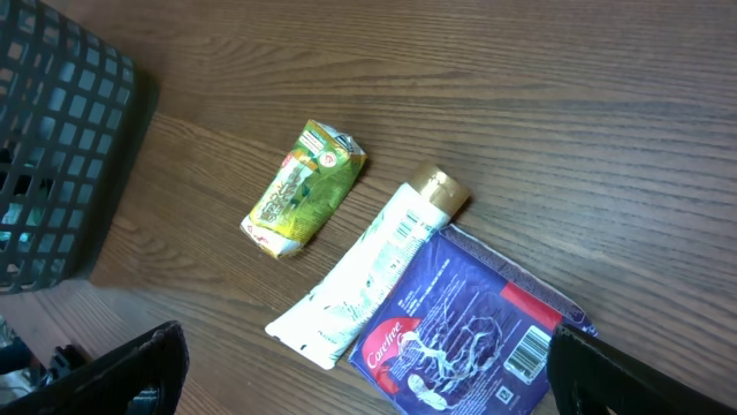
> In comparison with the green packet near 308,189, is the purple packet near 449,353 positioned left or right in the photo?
right
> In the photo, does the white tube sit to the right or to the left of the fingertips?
left
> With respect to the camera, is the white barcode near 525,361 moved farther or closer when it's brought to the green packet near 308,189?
farther
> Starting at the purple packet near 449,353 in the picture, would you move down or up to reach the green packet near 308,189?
up
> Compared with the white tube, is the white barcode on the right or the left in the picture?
right
